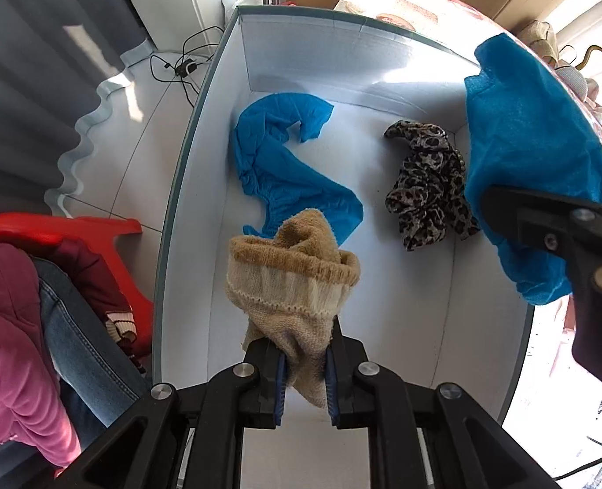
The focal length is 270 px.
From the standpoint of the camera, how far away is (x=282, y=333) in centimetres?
8.7

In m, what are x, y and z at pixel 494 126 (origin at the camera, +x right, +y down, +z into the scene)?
(0.068, -0.042, 0.070)

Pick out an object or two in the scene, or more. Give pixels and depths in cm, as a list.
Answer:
- white cardboard box (204, 196): 14.8 cm
- beige knitted sock (292, 275): 8.9 cm
- crumpled blue stocking (284, 169): 17.6 cm
- red plastic chair (90, 231): 44.5 cm

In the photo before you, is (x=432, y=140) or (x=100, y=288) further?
(x=100, y=288)

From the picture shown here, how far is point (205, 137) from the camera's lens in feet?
0.41

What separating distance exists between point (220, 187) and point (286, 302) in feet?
0.39

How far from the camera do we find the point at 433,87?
0.536 ft

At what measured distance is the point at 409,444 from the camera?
0.151 ft

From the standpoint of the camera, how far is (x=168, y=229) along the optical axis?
0.344ft

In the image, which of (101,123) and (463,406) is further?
(101,123)

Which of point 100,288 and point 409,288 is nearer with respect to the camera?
point 409,288

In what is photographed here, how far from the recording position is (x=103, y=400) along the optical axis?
279mm

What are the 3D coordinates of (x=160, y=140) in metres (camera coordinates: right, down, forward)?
(-0.458, -0.341, 0.752)

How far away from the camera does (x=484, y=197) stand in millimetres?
81

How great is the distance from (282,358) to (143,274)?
798mm

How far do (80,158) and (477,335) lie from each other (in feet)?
3.81

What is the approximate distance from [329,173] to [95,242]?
1.638 feet

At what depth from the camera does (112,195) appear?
2.401 feet
